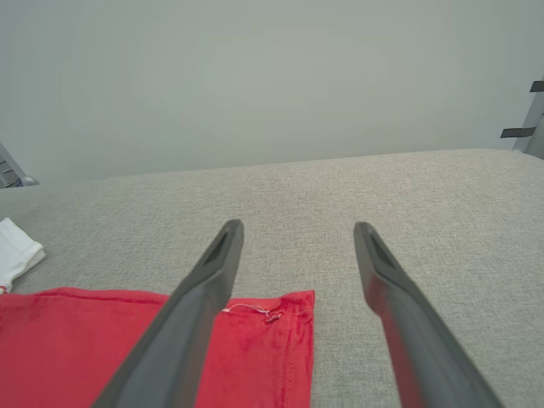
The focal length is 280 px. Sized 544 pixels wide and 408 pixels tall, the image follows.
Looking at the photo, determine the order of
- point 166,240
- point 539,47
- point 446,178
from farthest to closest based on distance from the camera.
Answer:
point 539,47, point 446,178, point 166,240

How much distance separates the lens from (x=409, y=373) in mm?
60

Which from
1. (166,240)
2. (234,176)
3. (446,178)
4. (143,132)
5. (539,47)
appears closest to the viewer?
(166,240)

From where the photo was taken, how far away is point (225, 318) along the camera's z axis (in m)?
0.205

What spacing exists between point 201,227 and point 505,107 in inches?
23.52

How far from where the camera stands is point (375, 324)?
0.190m

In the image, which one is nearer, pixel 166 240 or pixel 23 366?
pixel 23 366

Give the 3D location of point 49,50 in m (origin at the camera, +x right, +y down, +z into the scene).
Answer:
(-0.417, -0.289, 0.523)

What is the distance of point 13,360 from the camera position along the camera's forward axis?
0.203m

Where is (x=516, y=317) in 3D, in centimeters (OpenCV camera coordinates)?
(17.1, 8.0, 18.0)

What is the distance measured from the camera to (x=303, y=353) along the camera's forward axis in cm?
17.7

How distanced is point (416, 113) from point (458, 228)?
0.354 m

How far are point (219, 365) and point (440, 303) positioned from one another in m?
0.161

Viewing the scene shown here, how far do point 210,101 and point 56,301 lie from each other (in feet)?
1.410

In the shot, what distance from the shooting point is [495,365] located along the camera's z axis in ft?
0.528

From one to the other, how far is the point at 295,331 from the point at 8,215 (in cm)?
41.4

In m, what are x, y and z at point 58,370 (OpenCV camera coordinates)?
(-0.147, 0.115, 0.193)

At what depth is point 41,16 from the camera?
0.485 m

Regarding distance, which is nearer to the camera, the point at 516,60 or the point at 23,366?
the point at 23,366

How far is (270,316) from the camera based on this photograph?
0.198 metres

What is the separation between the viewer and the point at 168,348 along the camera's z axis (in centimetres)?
6.1

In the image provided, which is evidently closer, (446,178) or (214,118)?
(446,178)

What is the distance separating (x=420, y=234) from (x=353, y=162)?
0.164 metres
